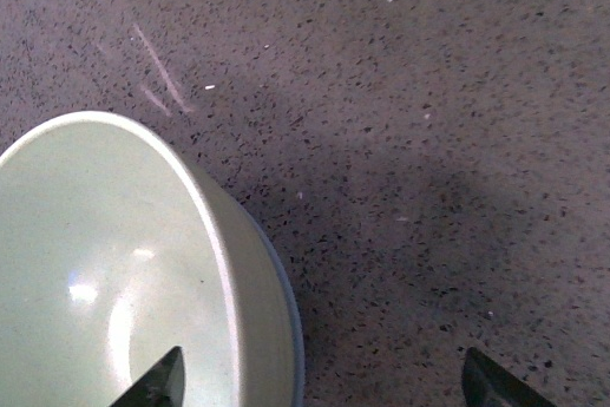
jaw tips to the green bowl @ x=99, y=254 forward along the tool axis:
8.2 centimetres
hand lateral shift for the green bowl @ x=99, y=254:
left 7.7 centimetres
